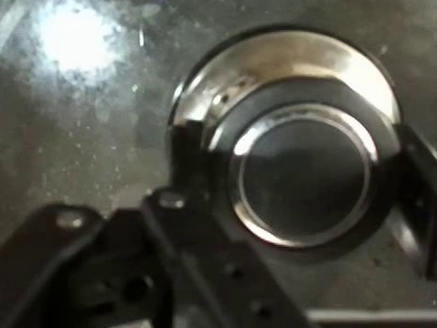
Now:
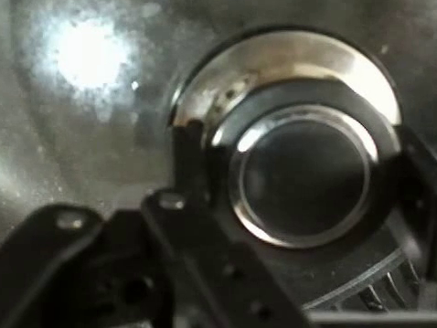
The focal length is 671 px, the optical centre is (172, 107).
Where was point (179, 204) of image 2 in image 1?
on the gripper
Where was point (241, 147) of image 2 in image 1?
moved
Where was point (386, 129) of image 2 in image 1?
moved
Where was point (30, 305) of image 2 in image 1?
on the gripper
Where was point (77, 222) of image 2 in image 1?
on the gripper
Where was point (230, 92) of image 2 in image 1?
moved
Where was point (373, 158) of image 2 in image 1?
moved
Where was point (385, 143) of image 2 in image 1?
moved
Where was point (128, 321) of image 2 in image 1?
on the gripper
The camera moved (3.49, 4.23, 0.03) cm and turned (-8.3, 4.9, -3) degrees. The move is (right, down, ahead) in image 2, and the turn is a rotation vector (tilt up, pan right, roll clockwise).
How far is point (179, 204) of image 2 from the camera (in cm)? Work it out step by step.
Same point in image 1: it moves with the camera, so can't triangulate
Depth by eye ≈ 12.6 cm
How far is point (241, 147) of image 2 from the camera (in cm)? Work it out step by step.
Same point in image 1: it moved, so can't triangulate
Depth by eye ≈ 14.9 cm
